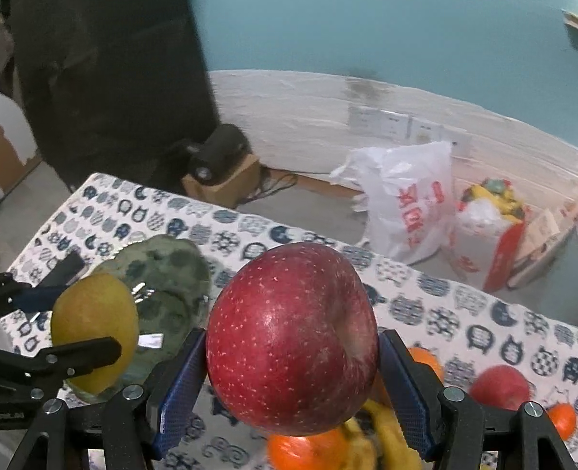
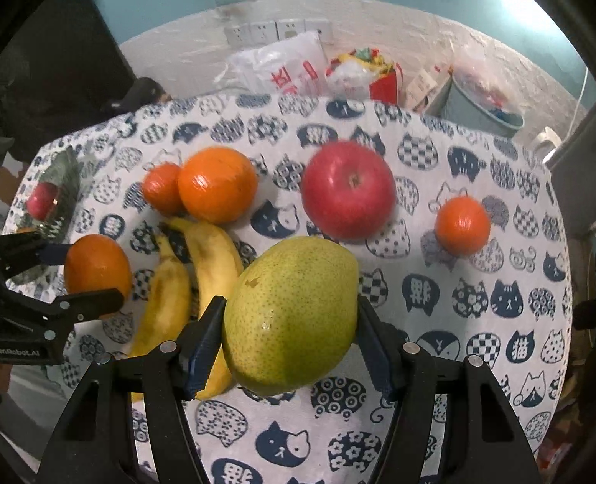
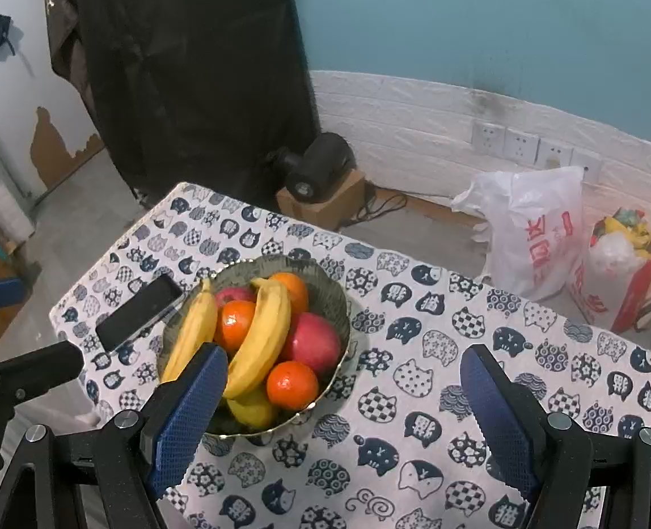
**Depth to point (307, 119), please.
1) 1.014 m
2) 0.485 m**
1) 1.014 m

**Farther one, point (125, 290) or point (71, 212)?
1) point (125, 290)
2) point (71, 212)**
2) point (71, 212)

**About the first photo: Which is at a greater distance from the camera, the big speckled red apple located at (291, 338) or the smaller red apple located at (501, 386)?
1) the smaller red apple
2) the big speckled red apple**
1) the smaller red apple

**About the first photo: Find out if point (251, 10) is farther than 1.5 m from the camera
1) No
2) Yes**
1) No

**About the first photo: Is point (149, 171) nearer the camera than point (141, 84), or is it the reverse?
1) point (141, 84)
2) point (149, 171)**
1) point (141, 84)

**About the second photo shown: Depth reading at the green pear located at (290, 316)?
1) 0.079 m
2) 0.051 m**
1) 0.079 m

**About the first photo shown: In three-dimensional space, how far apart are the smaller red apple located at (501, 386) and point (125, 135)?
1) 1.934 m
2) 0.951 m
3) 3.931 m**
2) 0.951 m

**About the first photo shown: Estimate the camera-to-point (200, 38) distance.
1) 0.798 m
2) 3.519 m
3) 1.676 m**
1) 0.798 m

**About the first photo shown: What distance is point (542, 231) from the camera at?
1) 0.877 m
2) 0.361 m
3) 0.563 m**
3) 0.563 m

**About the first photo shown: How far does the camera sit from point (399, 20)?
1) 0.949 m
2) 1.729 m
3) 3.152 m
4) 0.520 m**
4) 0.520 m

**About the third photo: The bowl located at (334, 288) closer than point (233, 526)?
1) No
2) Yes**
1) No

